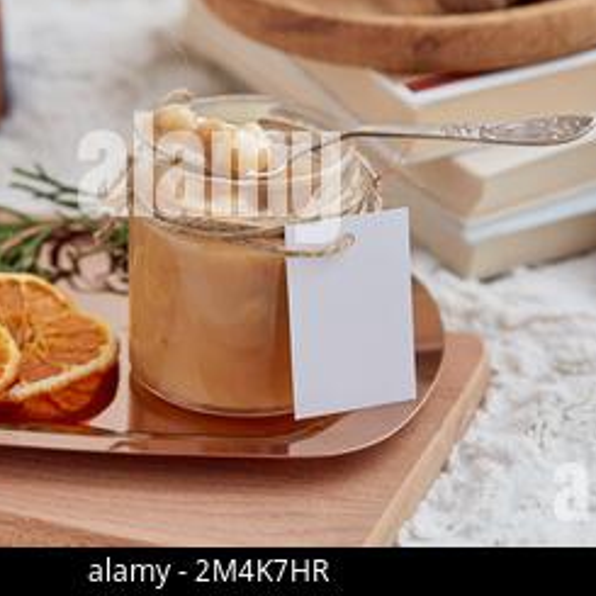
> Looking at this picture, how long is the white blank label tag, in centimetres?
6.1 cm
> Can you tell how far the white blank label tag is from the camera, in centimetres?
81.0 cm
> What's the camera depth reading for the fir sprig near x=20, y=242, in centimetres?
91.4 cm
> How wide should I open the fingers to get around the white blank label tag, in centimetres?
3.8 cm
